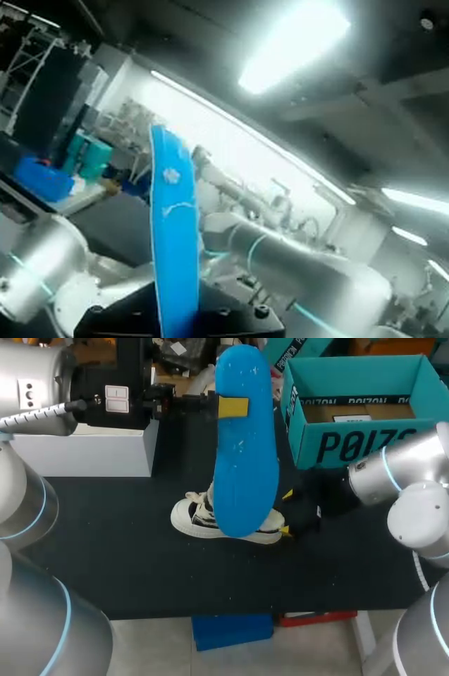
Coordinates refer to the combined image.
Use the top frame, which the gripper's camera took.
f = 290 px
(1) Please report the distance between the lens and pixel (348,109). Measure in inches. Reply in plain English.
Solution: Pixel (348,109) sits 158.7 in from the camera.
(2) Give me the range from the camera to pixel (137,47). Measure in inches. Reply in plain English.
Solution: Measured from the camera, pixel (137,47) is 223.1 in away.
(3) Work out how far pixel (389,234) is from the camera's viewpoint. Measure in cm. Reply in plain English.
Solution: The distance between the lens and pixel (389,234) is 599.7 cm.
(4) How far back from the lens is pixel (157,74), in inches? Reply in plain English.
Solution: The distance between the lens and pixel (157,74) is 230.3 in.
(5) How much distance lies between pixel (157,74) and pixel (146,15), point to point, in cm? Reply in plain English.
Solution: The vector from pixel (157,74) to pixel (146,15) has a length of 140.0 cm.
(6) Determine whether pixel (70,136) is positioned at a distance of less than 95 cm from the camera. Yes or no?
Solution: no
